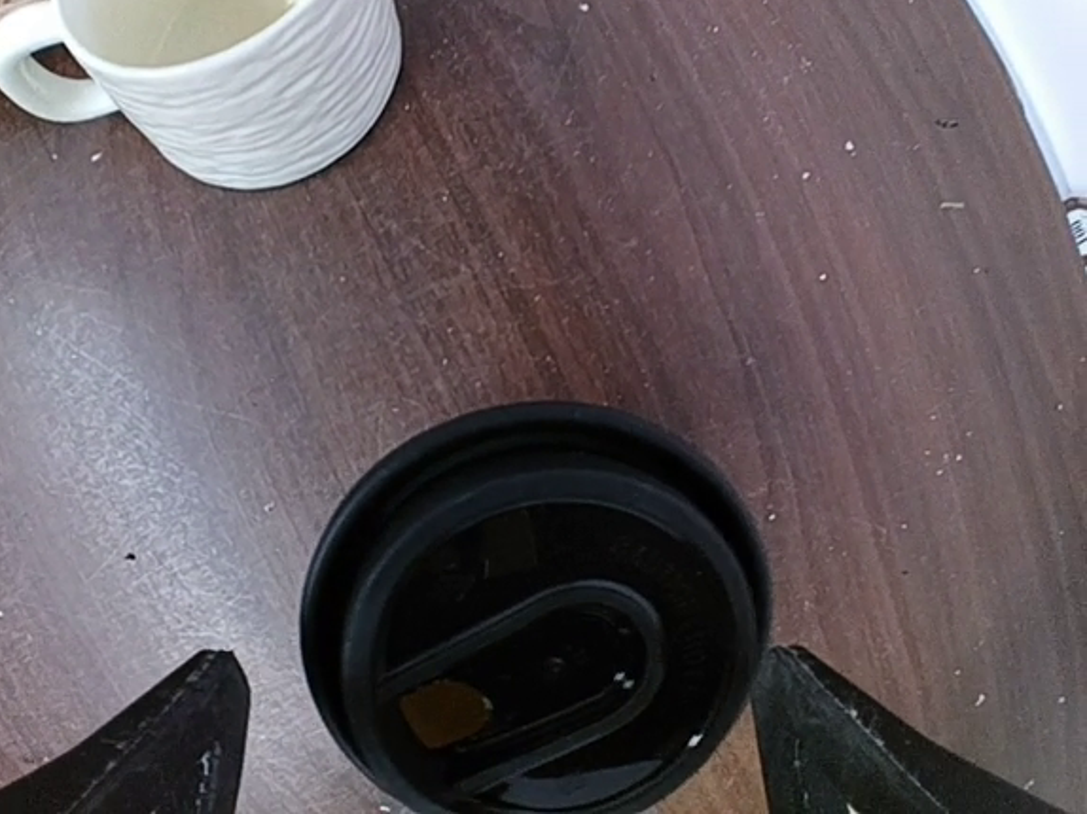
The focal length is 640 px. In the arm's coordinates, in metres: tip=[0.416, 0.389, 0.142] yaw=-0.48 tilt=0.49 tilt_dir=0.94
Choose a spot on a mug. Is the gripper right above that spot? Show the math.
Mug: at (288, 57)
Going straight down, the gripper lands at: (498, 683)
Error right in the picture ≈ -0.046 m
Error up in the picture ≈ 0.134 m
Picture right, in the arm's axes = (cos(yaw), sin(yaw)) = (cos(-0.48), sin(-0.48)) = (0.887, -0.462)
Picture up, in the arm's axes = (-sin(yaw), cos(yaw)) = (0.462, 0.887)
Move = error right × picture right + error up × picture up = -0.046 × (0.887, -0.462) + 0.134 × (0.462, 0.887) = (0.021, 0.140) m
New position = tip + move = (0.416, 0.389) + (0.021, 0.140) = (0.437, 0.529) m
Distance to move = √(0.021² + 0.140²) = 0.142 m
Lined up (within 0.02 m)? 0.142 ≥ 0.02, so no
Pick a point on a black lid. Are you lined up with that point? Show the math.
Black lid: at (533, 616)
Going straight down, the gripper lands at: (498, 683)
Error right in the picture ≈ 0.006 m
Error up in the picture ≈ 0.013 m
Picture right, in the arm's axes = (cos(yaw), sin(yaw)) = (cos(-0.48), sin(-0.48)) = (0.887, -0.462)
Picture up, in the arm's axes = (-sin(yaw), cos(yaw)) = (0.462, 0.887)
Move = error right × picture right + error up × picture up = 0.006 × (0.887, -0.462) + 0.013 × (0.462, 0.887) = (0.011, 0.009) m
New position = tip + move = (0.416, 0.389) + (0.011, 0.009) = (0.427, 0.398) m
Distance to move = √(0.011² + 0.009²) = 0.014 m
Lined up (within 0.02 m)? 0.014 < 0.02, so yes
